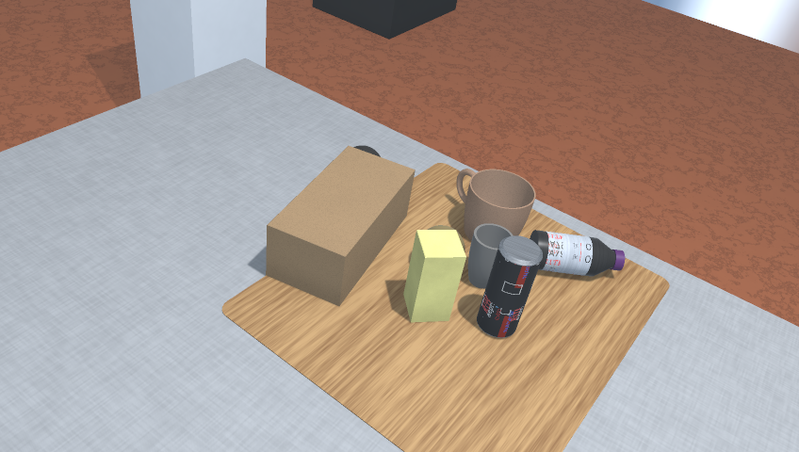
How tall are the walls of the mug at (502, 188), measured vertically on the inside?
83 millimetres
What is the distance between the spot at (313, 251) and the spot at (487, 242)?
251 millimetres
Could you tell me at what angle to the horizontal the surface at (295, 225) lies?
0°
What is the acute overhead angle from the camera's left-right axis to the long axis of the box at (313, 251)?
66°
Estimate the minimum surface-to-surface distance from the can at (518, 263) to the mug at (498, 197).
117 millimetres
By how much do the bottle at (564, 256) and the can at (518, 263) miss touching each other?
91 millimetres
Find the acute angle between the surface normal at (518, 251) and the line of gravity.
0°
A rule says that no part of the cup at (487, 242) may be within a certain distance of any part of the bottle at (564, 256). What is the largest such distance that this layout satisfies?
50 millimetres
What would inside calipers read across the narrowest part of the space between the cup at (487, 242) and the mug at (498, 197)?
35 millimetres
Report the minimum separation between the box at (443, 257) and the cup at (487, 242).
42 millimetres
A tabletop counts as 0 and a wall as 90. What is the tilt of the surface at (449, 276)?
90°
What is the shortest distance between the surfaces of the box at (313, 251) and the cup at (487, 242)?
119 millimetres
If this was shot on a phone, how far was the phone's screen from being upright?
38°
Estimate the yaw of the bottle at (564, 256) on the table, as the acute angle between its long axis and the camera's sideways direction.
2°
